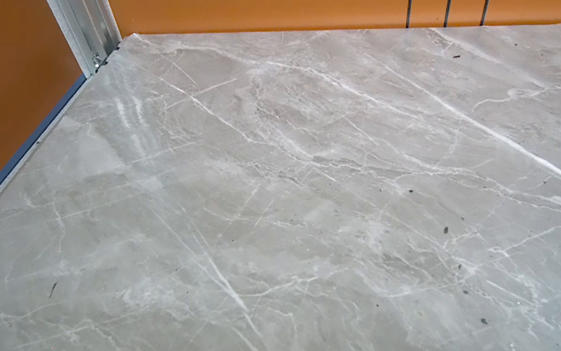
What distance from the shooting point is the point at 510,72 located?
0.316m

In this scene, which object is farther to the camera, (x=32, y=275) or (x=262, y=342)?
(x=32, y=275)

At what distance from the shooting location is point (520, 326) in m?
0.175

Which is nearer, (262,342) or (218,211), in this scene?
(262,342)

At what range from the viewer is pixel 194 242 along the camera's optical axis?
0.775 feet

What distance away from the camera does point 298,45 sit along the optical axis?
0.387 m

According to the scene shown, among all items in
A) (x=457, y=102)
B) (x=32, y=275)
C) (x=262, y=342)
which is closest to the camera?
(x=262, y=342)

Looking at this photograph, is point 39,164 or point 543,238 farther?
point 39,164

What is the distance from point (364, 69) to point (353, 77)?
0.56 inches

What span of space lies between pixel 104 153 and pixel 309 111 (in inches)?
6.08

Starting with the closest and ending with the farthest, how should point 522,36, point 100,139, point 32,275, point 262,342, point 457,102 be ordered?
1. point 262,342
2. point 32,275
3. point 457,102
4. point 100,139
5. point 522,36

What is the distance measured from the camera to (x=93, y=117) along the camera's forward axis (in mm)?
341

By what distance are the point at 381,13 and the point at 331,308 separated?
1.060 feet

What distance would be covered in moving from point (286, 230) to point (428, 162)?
0.103 metres

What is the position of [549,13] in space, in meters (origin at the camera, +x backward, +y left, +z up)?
(-0.393, -0.265, 0.147)

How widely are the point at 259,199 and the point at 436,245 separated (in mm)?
108

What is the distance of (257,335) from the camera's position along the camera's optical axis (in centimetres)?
19.0

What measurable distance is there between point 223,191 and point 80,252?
0.090m

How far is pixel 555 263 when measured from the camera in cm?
19.5

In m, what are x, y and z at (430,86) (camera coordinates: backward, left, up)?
(-0.316, -0.118, 0.065)

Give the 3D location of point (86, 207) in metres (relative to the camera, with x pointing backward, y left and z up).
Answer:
(-0.268, 0.125, -0.021)

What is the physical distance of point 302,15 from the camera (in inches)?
17.17

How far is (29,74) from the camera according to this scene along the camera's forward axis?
41.0 centimetres
